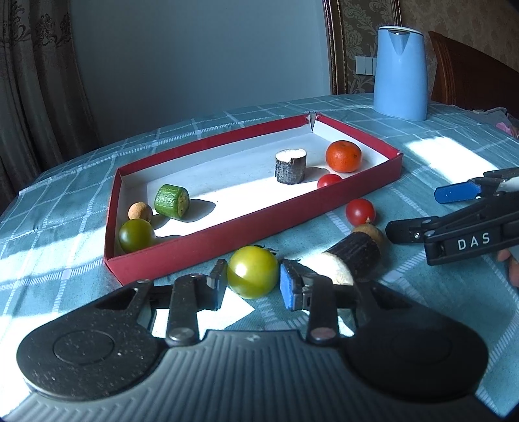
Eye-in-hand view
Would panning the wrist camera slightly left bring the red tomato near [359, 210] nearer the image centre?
no
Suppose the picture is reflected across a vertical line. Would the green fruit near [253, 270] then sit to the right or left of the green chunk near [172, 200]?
left
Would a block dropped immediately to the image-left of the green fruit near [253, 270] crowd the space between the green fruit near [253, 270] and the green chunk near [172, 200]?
yes
